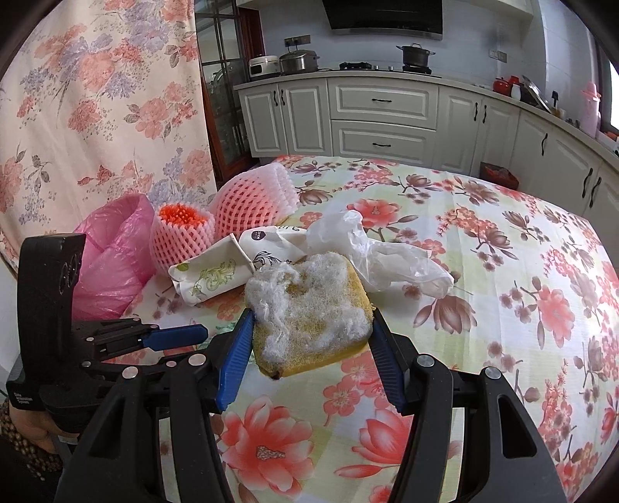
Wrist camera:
Input: Depth ordering question: point (192, 75) in front of point (347, 347) relative to the camera? True or false?
Output: false
Input: I'd like the distance from the camera to point (188, 70). No need to be exact.
Output: The distance between the camera and point (188, 70) comes out to 46cm.
Input: At which pixel can you see the worn yellow sponge, and how far away, in cm?
Output: (310, 313), 11cm
